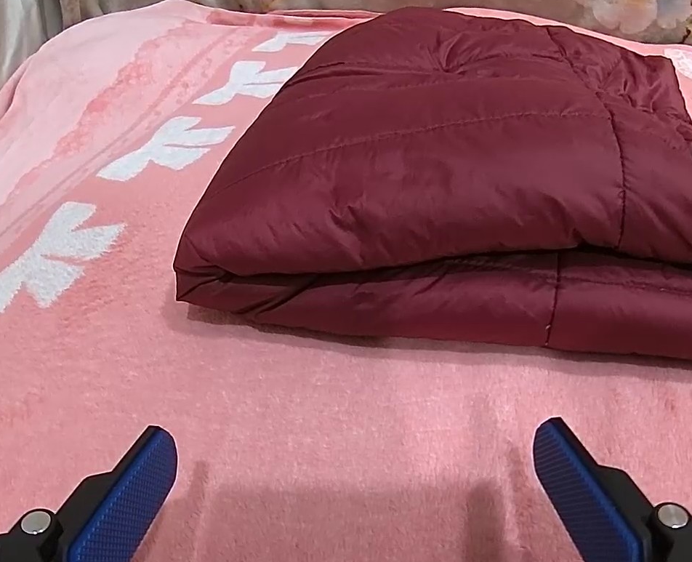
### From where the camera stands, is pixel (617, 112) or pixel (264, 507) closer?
pixel (264, 507)

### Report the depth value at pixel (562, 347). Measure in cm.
14.9

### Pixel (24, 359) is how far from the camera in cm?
18.1

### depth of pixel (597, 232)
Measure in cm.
12.9

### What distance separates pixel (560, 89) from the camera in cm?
16.3

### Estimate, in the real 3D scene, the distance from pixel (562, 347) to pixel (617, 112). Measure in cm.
9.7

